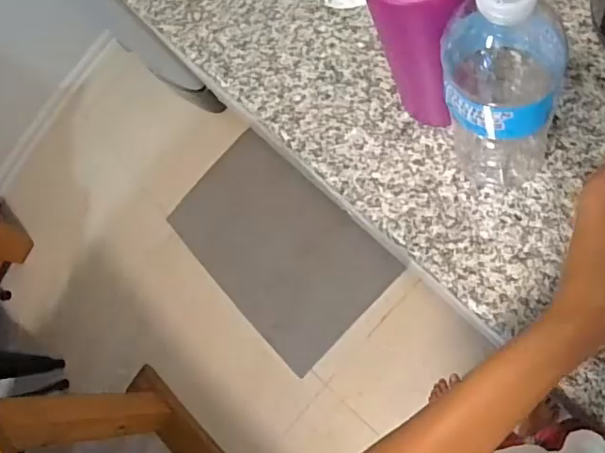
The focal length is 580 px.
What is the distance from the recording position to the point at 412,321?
1.263m

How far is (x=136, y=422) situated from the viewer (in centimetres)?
123.5

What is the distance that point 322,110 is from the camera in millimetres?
573

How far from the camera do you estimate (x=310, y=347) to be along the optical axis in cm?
134.8

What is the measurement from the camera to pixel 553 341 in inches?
10.71

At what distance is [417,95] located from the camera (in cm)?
50.0

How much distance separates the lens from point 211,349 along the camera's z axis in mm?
1444

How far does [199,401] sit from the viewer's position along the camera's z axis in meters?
1.417
